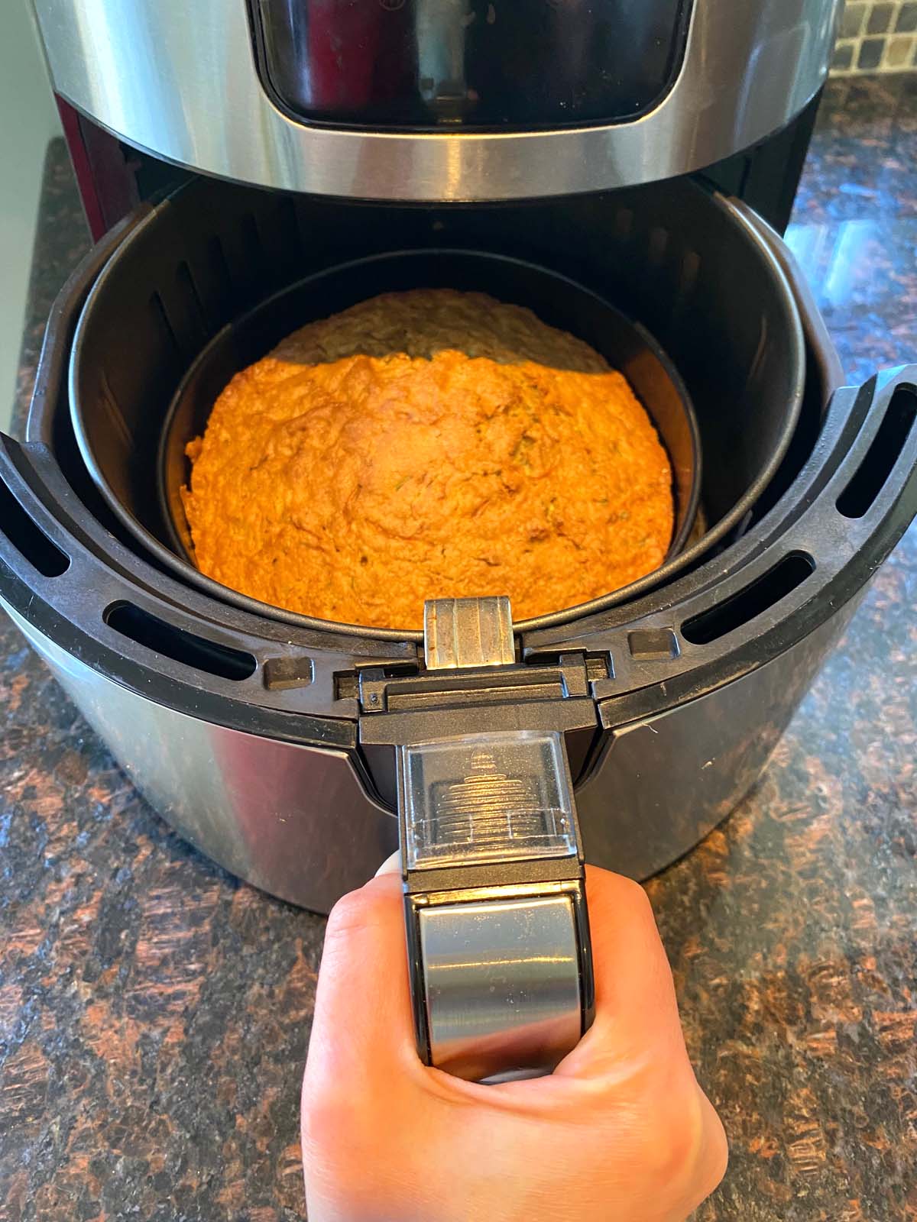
How far away does the stainless steel handle @ <493, 877> sit from the point where this was shot, in cm? Answer: 27.2
What is the depth value of the black baking pan @ <461, 276>, in cm? Answer: 50.5
Does the stainless steel trim @ <501, 983> lie farther from the camera than the air fryer basket @ <315, 235>? Yes or no? Answer: no
Work out how far the golden brown crust is from the camera's viewpoint. Report lengths in cm. Answer: 43.7
20 cm — is the surface at <575, 580> closer than that to the camera? Yes or no? Answer: no
